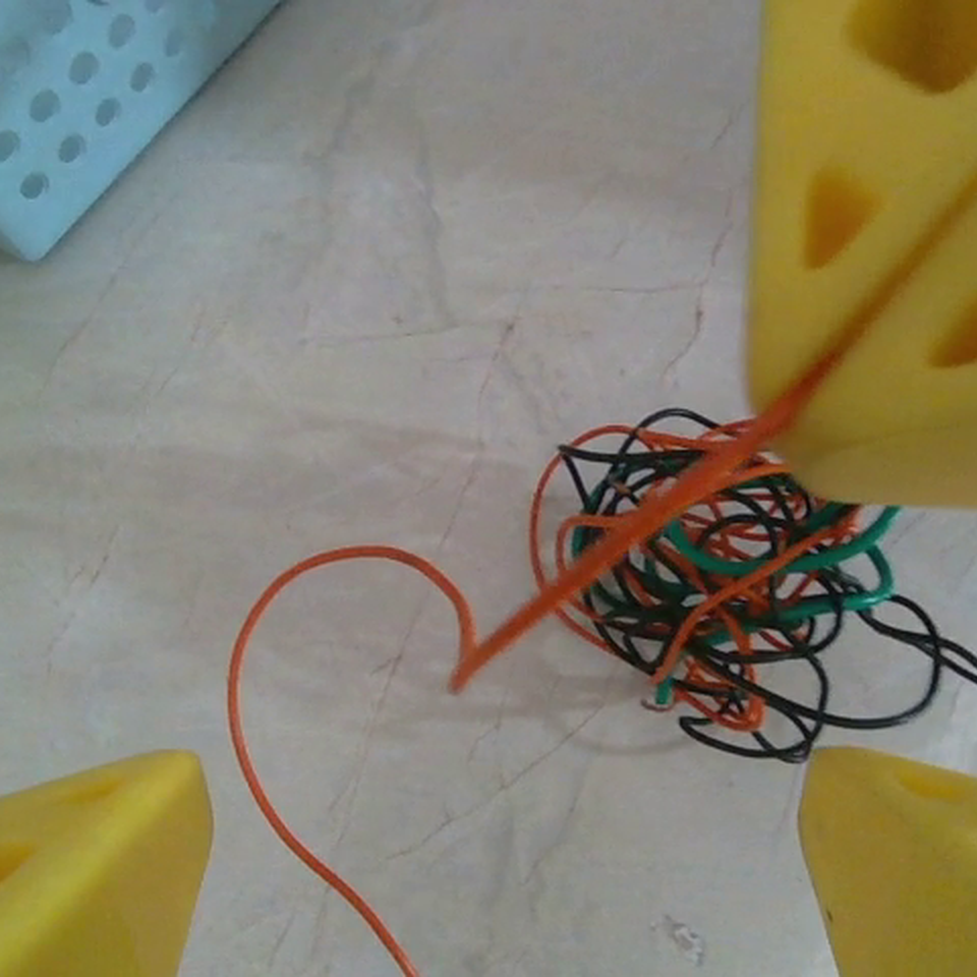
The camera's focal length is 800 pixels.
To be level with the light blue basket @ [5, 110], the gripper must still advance 14.1 centimetres.
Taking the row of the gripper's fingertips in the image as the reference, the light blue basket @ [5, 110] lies above it.
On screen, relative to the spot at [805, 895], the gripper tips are higher.
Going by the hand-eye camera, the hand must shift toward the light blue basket up.
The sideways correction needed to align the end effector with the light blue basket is 11.7 centimetres left.
